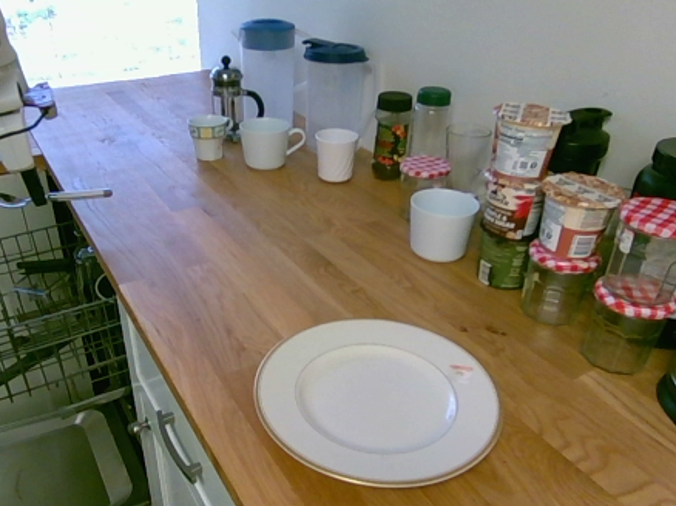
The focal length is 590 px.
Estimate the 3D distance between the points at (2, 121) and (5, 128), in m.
0.010
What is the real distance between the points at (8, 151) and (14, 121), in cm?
4.2
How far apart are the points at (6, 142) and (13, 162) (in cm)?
2.8
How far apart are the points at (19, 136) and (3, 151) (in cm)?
3.0
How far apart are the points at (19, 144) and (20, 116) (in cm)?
3.7
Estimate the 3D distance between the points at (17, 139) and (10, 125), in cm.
1.9
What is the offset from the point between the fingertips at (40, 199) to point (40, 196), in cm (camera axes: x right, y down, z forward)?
0.6, -0.3, -1.4
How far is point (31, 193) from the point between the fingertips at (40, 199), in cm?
2.5
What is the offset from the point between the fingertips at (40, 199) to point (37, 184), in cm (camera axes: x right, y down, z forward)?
0.8, -1.9, -3.1
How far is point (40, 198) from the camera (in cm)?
94.0
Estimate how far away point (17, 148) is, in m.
0.800
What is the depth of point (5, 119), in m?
0.784
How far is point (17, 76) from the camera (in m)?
0.806
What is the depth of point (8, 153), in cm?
79.8
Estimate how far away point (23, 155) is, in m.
0.806
